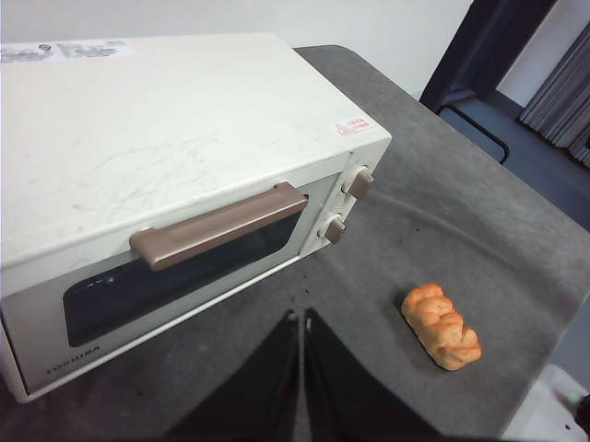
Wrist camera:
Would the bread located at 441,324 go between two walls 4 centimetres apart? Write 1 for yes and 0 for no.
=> 0
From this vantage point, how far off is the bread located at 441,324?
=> Around 49.7 centimetres.
